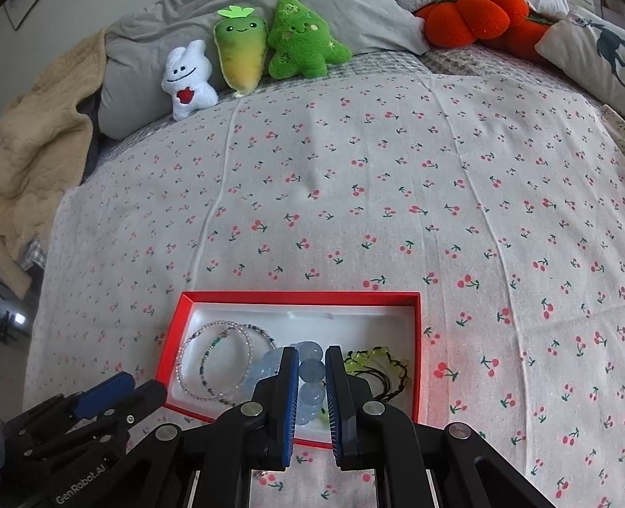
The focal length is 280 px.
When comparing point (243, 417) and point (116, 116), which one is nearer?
point (243, 417)

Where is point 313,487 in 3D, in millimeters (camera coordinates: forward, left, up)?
(145, -1, -162)

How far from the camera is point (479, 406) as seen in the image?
5.79 inches

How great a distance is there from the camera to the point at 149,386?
140 mm

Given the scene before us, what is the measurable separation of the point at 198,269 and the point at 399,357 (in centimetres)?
21.8

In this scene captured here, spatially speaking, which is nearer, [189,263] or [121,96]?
[189,263]

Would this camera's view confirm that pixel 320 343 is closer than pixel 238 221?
Yes

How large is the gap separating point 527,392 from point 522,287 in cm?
8.7

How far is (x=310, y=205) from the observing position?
0.279 metres

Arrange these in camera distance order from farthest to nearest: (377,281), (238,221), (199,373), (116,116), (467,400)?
1. (116,116)
2. (238,221)
3. (377,281)
4. (199,373)
5. (467,400)

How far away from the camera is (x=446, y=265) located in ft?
0.702

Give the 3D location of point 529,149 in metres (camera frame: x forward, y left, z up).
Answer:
(0.256, -0.270, 0.141)

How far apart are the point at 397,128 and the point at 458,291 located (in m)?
0.215

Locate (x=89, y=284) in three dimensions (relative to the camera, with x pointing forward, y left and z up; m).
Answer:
(0.334, 0.351, -0.037)

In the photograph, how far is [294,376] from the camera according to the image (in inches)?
3.66

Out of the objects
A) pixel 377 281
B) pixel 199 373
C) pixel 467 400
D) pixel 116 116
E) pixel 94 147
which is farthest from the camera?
pixel 94 147

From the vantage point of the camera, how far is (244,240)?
28.0cm

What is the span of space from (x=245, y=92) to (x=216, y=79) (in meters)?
0.086

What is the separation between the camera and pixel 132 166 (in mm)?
416

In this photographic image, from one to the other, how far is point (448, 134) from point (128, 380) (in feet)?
1.359

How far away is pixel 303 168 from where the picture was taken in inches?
12.31

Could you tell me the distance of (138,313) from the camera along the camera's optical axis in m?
0.268

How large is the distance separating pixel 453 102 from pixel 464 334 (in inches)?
12.49
